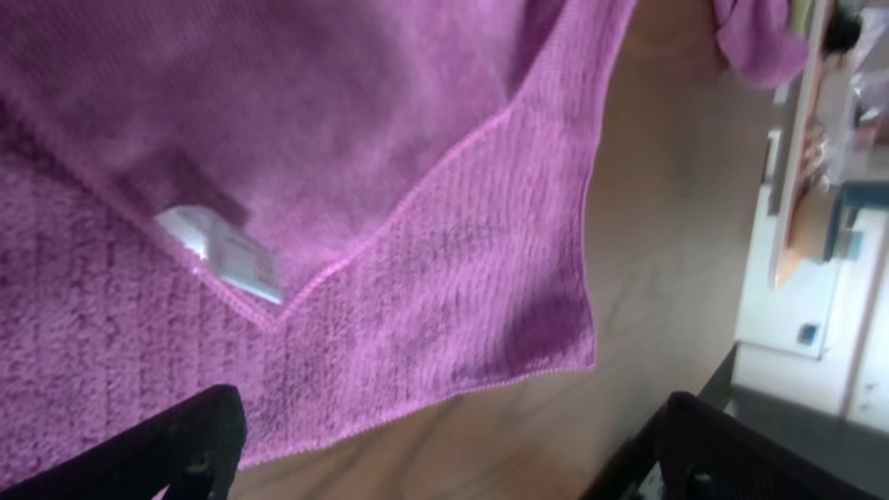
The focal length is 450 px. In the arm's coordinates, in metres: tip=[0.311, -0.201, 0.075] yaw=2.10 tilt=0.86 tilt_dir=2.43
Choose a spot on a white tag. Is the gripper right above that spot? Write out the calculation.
White tag: at (242, 265)
Going straight down, the gripper lands at: (262, 317)
Error right in the image ≈ -0.007 m
Error up in the image ≈ 0.020 m
Image right, in the arm's axes = (cos(yaw), sin(yaw)) = (cos(2.10), sin(2.10)) = (-0.505, 0.863)
Image up, in the arm's axes = (-sin(yaw), cos(yaw)) = (-0.863, -0.505)
Move = error right × image right + error up × image up = -0.007 × (-0.505, 0.863) + 0.020 × (-0.863, -0.505) = (-0.014, -0.016) m
Goal = tip + move = (0.311, -0.201) + (-0.014, -0.016) = (0.297, -0.217) m
Length of the move = √((-0.014)² + (-0.016)²) = 0.021 m
Lined up (within 0.02 m)? 0.021 ≥ 0.02, so no
